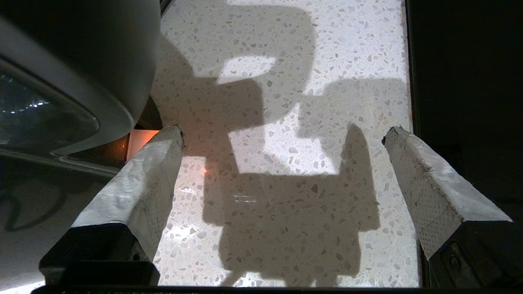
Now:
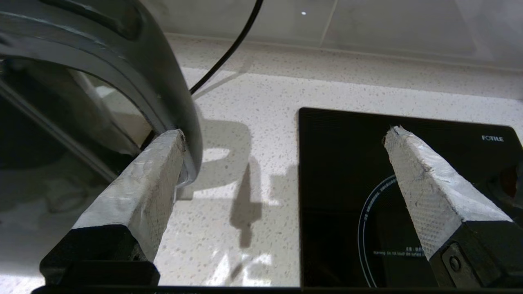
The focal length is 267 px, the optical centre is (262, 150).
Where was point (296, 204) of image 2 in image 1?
hidden
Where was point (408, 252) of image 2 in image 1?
out of view
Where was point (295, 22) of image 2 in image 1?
out of view
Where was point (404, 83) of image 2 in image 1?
out of view
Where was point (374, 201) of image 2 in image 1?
out of view
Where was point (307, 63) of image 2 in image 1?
out of view
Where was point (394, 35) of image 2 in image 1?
out of view
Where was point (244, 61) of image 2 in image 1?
out of view
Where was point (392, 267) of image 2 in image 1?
out of view
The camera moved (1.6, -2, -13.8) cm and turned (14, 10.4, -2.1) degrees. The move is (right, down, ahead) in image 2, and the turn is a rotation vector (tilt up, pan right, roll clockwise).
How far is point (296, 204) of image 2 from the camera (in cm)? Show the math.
Same point in image 1: hidden, so can't triangulate
Depth by eye ≈ 31.5 cm
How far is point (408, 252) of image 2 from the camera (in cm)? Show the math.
Same point in image 1: out of view, so can't triangulate
Depth by eye ≈ 30.0 cm
